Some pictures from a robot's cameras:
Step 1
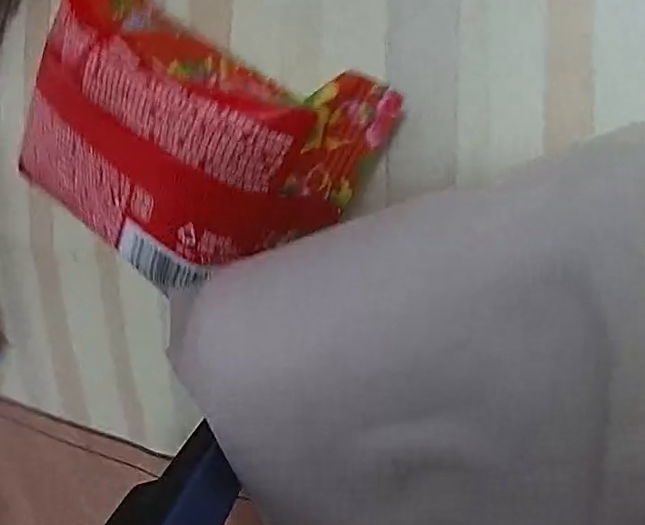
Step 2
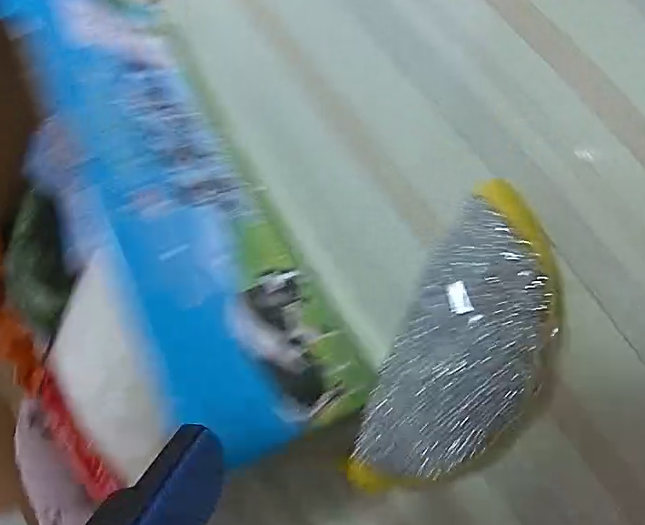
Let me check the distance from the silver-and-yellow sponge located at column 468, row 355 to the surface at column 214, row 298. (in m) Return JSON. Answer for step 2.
{"value_m": 0.084}

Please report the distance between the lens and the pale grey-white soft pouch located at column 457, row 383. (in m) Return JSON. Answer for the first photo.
{"value_m": 0.095}

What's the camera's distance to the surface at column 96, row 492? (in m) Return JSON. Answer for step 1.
{"value_m": 0.225}

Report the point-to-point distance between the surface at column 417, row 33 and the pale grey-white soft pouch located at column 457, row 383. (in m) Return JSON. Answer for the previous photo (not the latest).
{"value_m": 0.086}

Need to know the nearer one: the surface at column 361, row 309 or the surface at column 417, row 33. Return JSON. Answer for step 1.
{"value": "surface at column 361, row 309"}

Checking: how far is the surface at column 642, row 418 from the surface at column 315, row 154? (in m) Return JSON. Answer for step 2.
{"value_m": 0.159}

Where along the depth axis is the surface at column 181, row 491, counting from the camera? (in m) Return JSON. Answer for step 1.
{"value_m": 0.095}

